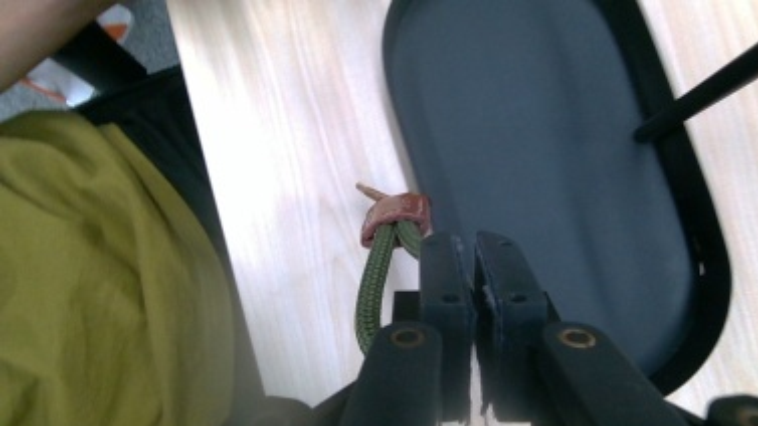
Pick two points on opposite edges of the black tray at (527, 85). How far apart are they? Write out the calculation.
True span ~ 15.4 cm
Opposite edges: (439, 229), (689, 139)
Apparent span = sqrt((689 - 439)**2 + (229 - 139)**2) = 266 px
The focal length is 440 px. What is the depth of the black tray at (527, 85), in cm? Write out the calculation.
Depth = focal length * true span / apparent span = 440 * 15.4 / 266 = 25.5 cm
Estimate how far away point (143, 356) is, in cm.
34.2
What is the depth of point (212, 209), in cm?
37.7
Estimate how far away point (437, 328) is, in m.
0.08
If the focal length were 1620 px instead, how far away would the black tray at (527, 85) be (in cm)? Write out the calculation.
Depth = focal length * true span / apparent span = 1620 * 15.4 / 266 = 93.8 cm
